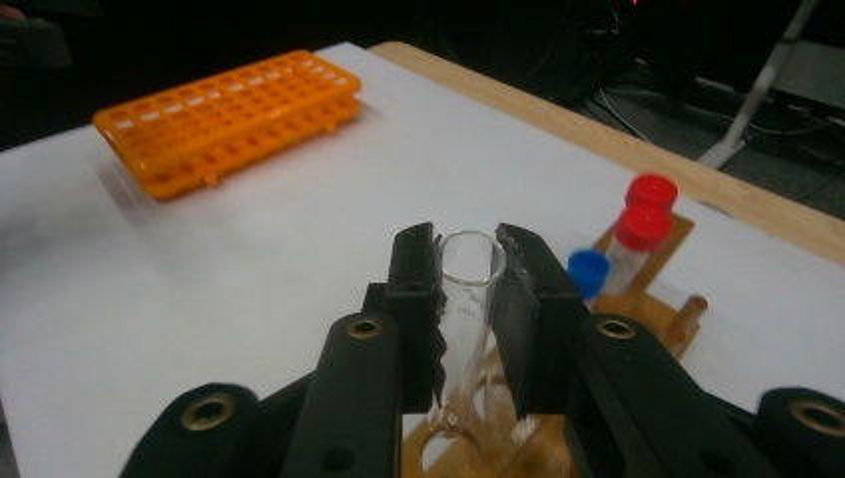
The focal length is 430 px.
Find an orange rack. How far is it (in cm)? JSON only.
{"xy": [198, 130], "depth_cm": 39.9}
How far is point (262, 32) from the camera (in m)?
1.09
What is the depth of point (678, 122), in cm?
170.4
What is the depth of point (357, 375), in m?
0.06
